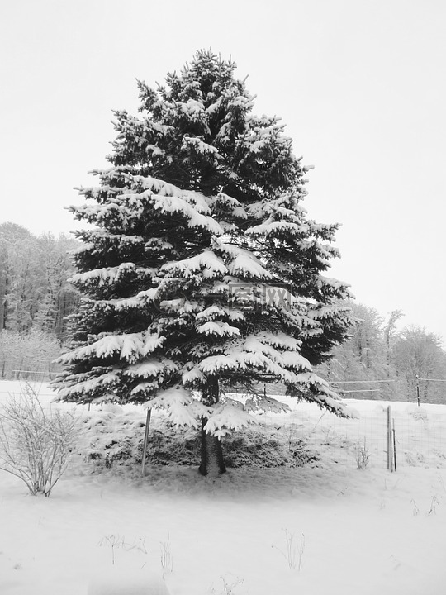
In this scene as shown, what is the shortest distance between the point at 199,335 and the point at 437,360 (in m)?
41.7

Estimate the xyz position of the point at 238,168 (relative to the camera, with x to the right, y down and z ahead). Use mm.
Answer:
(354, -2979, 8984)

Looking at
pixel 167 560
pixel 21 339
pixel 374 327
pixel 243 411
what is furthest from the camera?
pixel 374 327

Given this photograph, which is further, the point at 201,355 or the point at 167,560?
the point at 201,355

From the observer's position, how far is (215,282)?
7422 millimetres

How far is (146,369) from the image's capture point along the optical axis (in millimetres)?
6805

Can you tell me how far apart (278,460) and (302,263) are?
4.97 meters

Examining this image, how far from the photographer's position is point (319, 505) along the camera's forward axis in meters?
6.98

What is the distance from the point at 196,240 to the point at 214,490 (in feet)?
17.1

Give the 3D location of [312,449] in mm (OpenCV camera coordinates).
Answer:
(2395, 4073, 10352)

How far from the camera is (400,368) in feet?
143

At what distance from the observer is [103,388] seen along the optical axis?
709 centimetres

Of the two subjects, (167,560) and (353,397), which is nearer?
(167,560)

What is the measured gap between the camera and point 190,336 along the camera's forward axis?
8.14 metres

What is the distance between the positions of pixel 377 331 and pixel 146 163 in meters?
37.1

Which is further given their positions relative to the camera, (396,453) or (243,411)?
(396,453)

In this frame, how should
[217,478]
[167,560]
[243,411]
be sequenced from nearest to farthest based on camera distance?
[167,560] → [243,411] → [217,478]

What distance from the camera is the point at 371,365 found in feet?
125

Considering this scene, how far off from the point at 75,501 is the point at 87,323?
3393 millimetres

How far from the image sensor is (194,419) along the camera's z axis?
6465 millimetres

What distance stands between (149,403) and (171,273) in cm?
230

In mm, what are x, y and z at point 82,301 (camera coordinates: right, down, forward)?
(-2787, 74, 7664)

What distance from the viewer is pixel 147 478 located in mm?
8055
